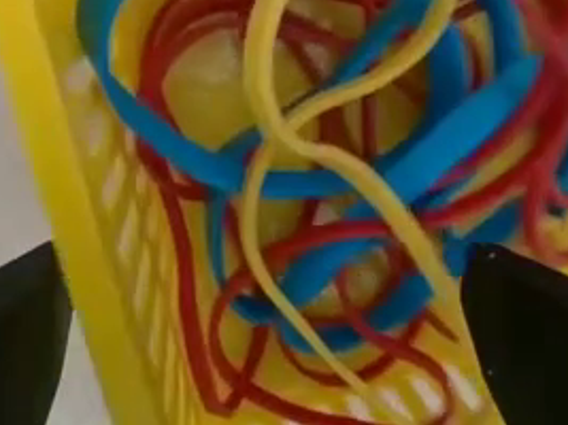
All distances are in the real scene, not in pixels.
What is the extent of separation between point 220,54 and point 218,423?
0.231 feet

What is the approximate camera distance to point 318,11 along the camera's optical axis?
0.125 metres

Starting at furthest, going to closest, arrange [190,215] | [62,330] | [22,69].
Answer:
[190,215]
[62,330]
[22,69]

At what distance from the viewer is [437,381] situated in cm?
14.1

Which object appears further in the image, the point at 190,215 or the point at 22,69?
the point at 190,215

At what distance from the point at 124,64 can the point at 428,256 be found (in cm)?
6.1

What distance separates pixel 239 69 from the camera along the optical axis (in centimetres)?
12.7

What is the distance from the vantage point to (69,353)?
0.446 feet

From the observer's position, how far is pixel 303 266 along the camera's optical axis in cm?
12.3

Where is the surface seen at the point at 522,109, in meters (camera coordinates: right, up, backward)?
(0.038, 0.017, -0.114)

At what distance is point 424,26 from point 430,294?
5.1 cm

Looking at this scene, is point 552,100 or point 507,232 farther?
point 507,232

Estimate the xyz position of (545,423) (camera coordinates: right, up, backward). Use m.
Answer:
(0.032, -0.026, -0.092)

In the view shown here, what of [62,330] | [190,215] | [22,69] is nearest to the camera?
[22,69]

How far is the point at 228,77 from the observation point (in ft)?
0.416

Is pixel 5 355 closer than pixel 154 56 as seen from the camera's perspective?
Yes

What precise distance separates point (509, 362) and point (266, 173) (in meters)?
0.043

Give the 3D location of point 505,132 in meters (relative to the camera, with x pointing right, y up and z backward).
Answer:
(0.035, 0.013, -0.116)

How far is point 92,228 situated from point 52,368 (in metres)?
0.034

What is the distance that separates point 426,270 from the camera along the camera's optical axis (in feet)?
0.391

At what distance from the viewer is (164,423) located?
84 mm

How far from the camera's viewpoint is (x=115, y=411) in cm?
7.7
